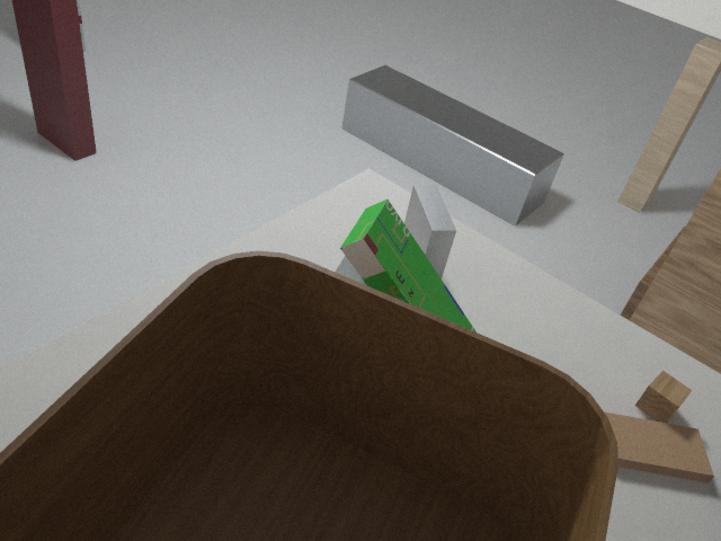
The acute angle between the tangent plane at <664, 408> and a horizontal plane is 90°.
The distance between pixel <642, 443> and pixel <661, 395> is 0.057 m.
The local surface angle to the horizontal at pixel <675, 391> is 0°.
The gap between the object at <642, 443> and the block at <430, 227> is 0.231 m.
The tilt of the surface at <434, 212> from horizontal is 0°.
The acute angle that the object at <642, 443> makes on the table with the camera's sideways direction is 6°.
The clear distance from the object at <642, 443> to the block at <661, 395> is 0.005 m.
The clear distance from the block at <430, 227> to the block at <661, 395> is 0.249 m.
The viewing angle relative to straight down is 49°.
